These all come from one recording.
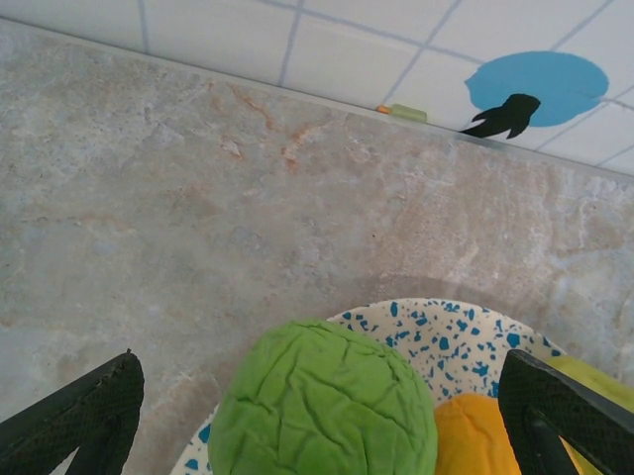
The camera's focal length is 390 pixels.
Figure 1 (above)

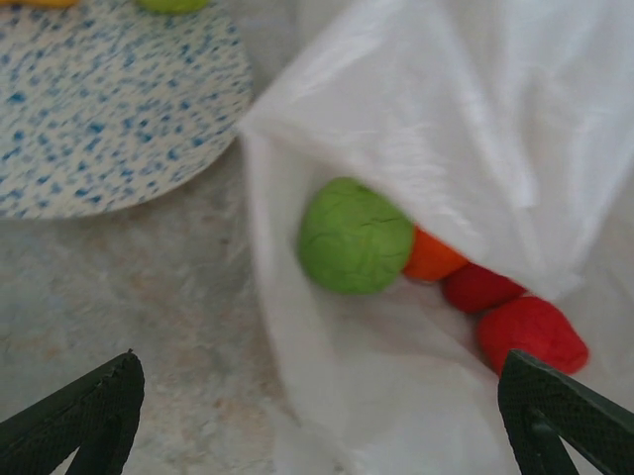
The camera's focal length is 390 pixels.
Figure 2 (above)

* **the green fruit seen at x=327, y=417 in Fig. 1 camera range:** 4.0 inches.
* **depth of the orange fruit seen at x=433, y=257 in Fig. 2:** 9.9 inches.
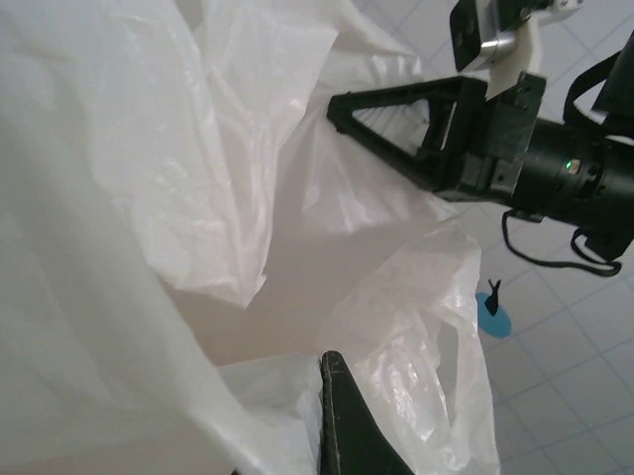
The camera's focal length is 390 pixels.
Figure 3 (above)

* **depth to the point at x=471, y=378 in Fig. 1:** 7.4 inches.
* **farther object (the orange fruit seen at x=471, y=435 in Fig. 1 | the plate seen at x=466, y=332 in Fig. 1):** The plate.
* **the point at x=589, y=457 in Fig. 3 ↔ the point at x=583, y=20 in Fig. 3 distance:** 25.0 inches.
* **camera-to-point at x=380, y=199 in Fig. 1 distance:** 8.4 inches.
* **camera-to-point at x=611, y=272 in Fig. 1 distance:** 9.7 inches.
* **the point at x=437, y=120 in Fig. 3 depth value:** 8.7 inches.
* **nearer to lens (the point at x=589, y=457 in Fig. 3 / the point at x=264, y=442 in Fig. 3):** The point at x=264, y=442 in Fig. 3.
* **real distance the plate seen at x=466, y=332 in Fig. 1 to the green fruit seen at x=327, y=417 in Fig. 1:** 4.6 inches.
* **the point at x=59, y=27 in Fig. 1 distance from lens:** 7.9 inches.
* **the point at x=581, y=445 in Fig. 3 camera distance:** 23.3 inches.
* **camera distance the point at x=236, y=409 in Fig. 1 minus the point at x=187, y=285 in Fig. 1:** -2.4 inches.
